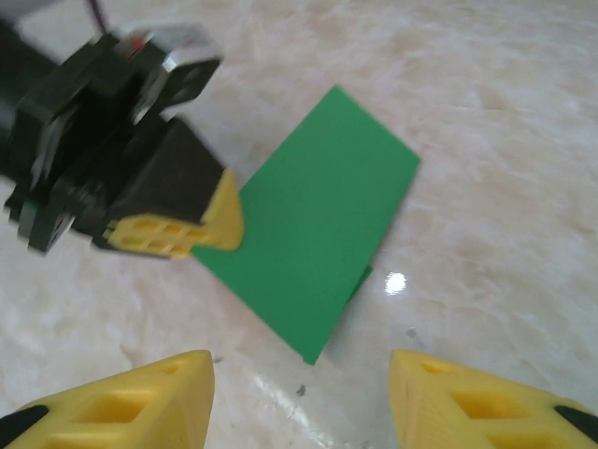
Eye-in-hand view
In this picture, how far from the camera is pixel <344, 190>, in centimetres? 26.1 centimetres
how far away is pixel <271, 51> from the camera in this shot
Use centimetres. 41.9 centimetres
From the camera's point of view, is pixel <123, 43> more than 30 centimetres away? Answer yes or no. no
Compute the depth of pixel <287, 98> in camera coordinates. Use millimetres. 372 millimetres
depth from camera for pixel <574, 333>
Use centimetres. 23.0 centimetres
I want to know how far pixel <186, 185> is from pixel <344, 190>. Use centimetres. 12.6 centimetres
